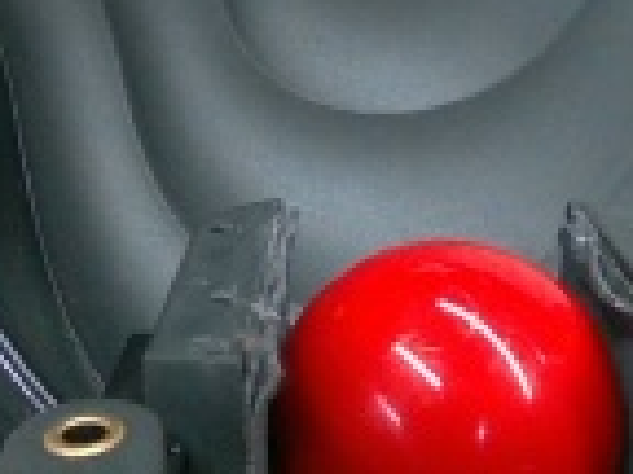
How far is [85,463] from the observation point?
0.067 meters

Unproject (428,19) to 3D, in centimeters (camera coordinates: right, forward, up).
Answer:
(1.9, 15.7, 3.6)

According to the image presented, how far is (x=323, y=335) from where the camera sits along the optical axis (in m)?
0.088

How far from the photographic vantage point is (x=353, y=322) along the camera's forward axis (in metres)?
0.087

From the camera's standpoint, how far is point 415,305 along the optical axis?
0.283 feet

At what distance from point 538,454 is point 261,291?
0.028 m

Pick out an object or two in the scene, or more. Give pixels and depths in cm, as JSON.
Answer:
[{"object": "red ball", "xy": [450, 414], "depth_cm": 8.1}]

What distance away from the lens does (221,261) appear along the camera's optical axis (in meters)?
0.092

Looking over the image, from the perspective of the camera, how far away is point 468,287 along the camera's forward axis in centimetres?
8.7

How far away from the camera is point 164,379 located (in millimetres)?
75

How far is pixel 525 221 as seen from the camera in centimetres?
14.4

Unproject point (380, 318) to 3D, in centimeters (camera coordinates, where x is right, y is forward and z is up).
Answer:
(0.6, 8.6, -0.7)
